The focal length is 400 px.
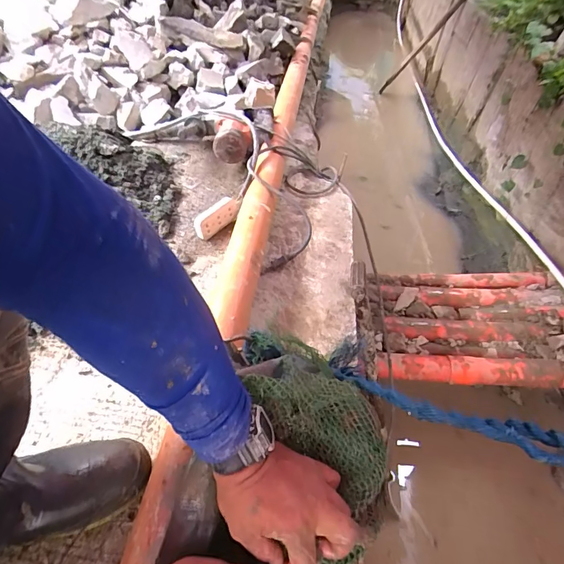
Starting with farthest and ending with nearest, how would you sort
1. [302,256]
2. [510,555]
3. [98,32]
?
[98,32] > [510,555] > [302,256]

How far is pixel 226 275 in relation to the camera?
76.8 centimetres

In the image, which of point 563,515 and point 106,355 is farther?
point 563,515

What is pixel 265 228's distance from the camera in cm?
88.9

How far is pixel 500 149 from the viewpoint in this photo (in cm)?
190.2

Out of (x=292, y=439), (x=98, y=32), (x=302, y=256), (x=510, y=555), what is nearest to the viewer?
(x=292, y=439)

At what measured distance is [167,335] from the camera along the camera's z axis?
12.03 inches

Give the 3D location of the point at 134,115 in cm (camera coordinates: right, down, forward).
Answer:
(-47.6, -53.8, 130.3)

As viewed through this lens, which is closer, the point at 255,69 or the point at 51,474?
the point at 51,474

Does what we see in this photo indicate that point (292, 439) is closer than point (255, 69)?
Yes

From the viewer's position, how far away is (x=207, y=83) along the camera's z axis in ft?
4.618

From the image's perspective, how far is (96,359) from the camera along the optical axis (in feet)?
1.000

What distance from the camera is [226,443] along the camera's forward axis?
0.365 metres

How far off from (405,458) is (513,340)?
62.0cm

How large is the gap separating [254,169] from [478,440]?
111.9cm

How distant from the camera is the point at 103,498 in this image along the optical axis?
523 mm

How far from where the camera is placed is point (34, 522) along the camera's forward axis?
1.593 ft

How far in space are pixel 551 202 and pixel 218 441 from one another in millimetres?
1620

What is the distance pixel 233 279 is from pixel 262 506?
17.56 inches

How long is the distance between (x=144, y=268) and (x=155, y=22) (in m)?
1.438

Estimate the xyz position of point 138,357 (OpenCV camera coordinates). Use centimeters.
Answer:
(-10.6, 5.6, 29.8)

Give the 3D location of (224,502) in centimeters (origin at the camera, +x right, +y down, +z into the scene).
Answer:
(-5.4, 20.9, 38.2)

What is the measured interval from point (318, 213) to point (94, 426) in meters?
0.715
